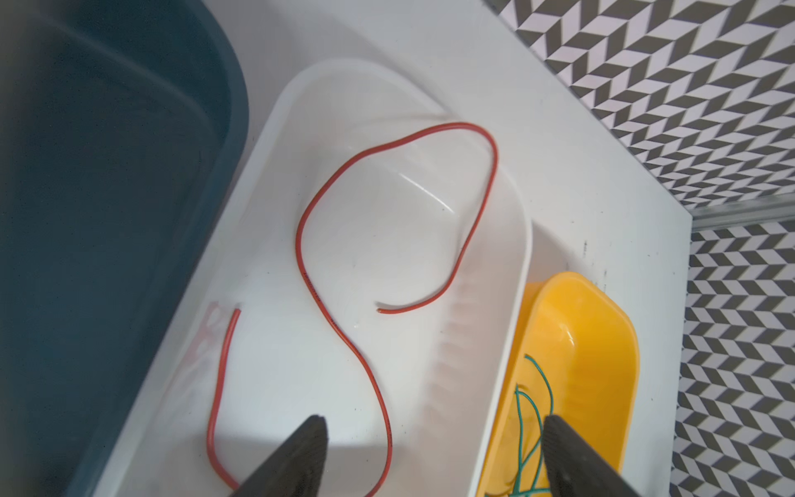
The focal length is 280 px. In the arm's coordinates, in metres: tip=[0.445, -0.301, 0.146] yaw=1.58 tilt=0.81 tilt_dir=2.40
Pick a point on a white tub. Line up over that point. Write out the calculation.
White tub: at (387, 226)
Where the gripper would land: (322, 361)
Error right in the image ≈ 0.046 m
Error up in the image ≈ 0.089 m
Image right, in the arm's axes = (cos(yaw), sin(yaw)) = (cos(1.58), sin(1.58)) = (-0.009, 1.000)
Image up, in the arm's axes = (-sin(yaw), cos(yaw)) = (-1.000, -0.009)
Move = error right * image right + error up * image up = 0.046 * (-0.009, 1.000) + 0.089 * (-1.000, -0.009) = (-0.089, 0.045) m
New position = tip + move = (0.445, -0.301) + (-0.089, 0.045) = (0.356, -0.256) m
Distance to move = sqrt((-0.089)^2 + 0.045^2) = 0.100 m
Lined up already (within 0.02 m)? 0.100 >= 0.02, so no
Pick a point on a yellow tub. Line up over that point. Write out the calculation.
Yellow tub: at (575, 332)
Where the gripper would land: (322, 361)
Error right in the image ≈ 0.277 m
Error up in the image ≈ -0.001 m
Image right, in the arm's axes = (cos(yaw), sin(yaw)) = (cos(1.58), sin(1.58)) = (-0.009, 1.000)
Image up, in the arm's axes = (-sin(yaw), cos(yaw)) = (-1.000, -0.009)
Move = error right * image right + error up * image up = 0.277 * (-0.009, 1.000) + (-0.001) * (-1.000, -0.009) = (-0.001, 0.277) m
New position = tip + move = (0.445, -0.301) + (-0.001, 0.277) = (0.444, -0.024) m
Distance to move = sqrt((-0.001)^2 + 0.277^2) = 0.277 m
Lined up already (within 0.02 m)? 0.277 >= 0.02, so no
